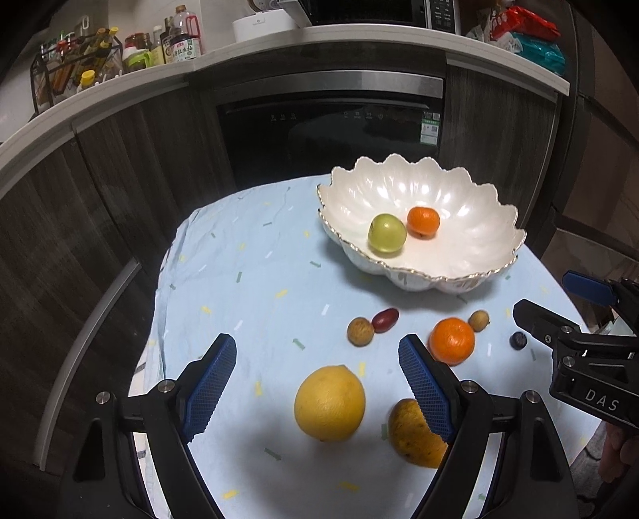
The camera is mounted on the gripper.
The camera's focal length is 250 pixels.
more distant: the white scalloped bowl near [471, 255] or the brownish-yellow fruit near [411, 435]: The white scalloped bowl.
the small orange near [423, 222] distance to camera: 298 mm.
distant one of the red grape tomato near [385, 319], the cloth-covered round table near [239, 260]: The cloth-covered round table.
